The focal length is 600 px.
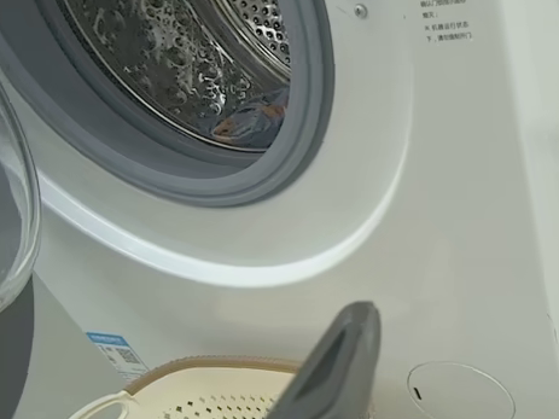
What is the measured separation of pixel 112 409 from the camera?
0.70 meters

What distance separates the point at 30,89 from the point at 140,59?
0.16 metres

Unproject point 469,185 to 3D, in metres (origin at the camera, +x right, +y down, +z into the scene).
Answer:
(0.132, -0.021, 0.423)

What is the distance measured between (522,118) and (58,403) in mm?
835

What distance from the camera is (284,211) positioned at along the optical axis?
557 millimetres

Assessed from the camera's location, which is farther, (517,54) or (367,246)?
(367,246)

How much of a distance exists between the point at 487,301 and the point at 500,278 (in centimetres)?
2.9

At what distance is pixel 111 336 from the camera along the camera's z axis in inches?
31.13

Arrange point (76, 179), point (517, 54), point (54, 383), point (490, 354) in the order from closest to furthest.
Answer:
1. point (517, 54)
2. point (490, 354)
3. point (76, 179)
4. point (54, 383)

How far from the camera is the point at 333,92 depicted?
18.45 inches

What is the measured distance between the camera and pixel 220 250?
62.4 centimetres

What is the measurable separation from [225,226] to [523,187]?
298mm

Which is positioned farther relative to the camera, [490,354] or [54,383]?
[54,383]

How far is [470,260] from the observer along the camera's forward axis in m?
0.46

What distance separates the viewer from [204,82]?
77.6 centimetres

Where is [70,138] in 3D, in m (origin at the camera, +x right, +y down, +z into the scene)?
(-0.178, -0.059, 0.636)

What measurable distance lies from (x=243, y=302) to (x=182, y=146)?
0.16 meters

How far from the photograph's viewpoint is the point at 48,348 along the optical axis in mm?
1116

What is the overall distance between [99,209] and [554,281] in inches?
18.03

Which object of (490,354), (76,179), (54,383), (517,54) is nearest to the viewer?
(517,54)

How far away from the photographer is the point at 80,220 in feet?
2.28

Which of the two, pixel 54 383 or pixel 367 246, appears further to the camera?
pixel 54 383

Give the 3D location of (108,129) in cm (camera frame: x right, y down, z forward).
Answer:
(-14.8, -6.8, 64.1)
